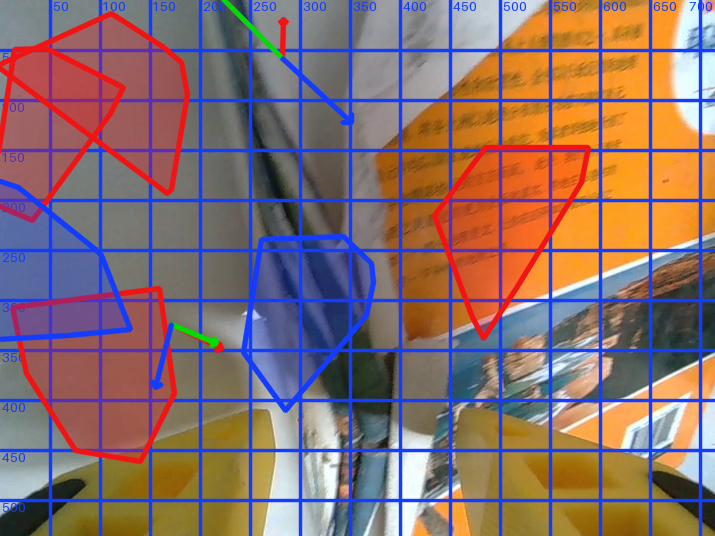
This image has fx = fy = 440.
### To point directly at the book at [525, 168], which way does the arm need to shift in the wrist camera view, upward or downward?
Up in the wrist-cam view.

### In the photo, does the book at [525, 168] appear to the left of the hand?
Nope

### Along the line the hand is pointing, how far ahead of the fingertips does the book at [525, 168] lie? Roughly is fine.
About 19 mm, forward only.

